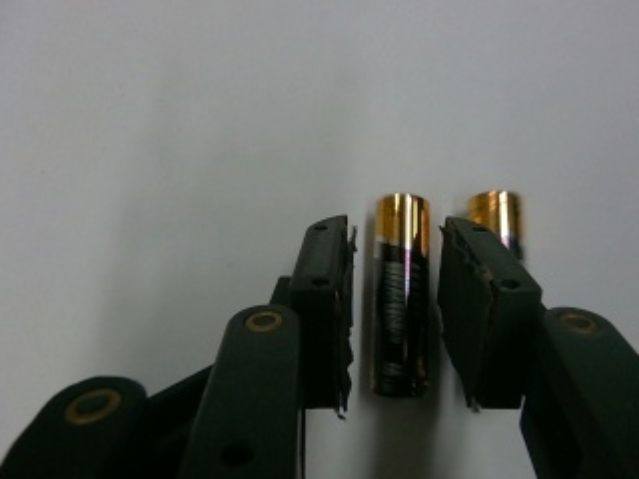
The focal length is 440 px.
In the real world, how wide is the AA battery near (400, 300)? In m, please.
about 0.011 m
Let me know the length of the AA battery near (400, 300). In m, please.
about 0.044 m
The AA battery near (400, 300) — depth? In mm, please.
about 93 mm
